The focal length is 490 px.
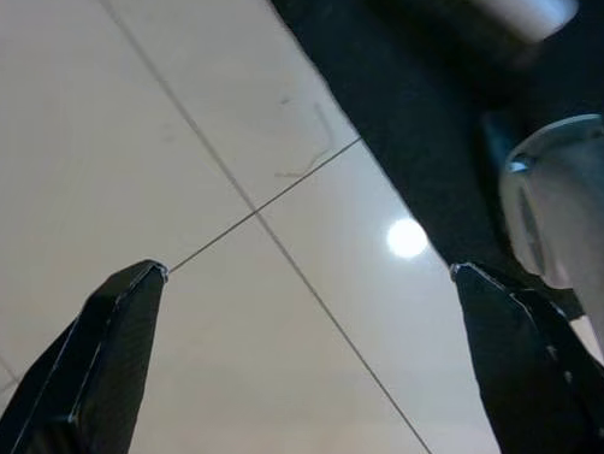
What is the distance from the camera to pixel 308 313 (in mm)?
705

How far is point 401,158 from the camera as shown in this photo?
61.2 cm

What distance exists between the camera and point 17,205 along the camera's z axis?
0.741 meters

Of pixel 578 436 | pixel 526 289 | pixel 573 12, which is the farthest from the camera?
pixel 573 12

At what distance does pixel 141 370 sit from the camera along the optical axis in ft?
0.316

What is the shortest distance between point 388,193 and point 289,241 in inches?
5.87

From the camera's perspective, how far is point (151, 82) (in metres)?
0.657

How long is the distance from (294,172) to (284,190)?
28mm

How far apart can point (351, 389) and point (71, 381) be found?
26.80 inches

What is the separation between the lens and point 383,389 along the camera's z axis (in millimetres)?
703

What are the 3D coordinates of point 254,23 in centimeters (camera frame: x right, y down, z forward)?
(-5.9, -25.3, 60.0)

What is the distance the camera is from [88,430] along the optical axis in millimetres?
69

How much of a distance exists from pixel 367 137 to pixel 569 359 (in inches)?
22.00

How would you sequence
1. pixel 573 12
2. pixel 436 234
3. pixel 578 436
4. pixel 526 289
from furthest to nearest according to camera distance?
pixel 436 234
pixel 573 12
pixel 526 289
pixel 578 436

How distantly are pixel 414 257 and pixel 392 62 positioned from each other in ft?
0.822

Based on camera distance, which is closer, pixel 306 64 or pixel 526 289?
pixel 526 289

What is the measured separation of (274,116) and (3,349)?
588 mm

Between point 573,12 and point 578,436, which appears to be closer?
point 578,436

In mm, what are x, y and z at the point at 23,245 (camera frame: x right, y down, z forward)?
(-436, 28, 746)

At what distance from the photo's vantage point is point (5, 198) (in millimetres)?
743

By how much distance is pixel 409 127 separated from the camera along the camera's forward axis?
598mm

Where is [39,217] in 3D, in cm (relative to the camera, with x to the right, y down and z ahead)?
(-40.7, -1.5, 73.8)
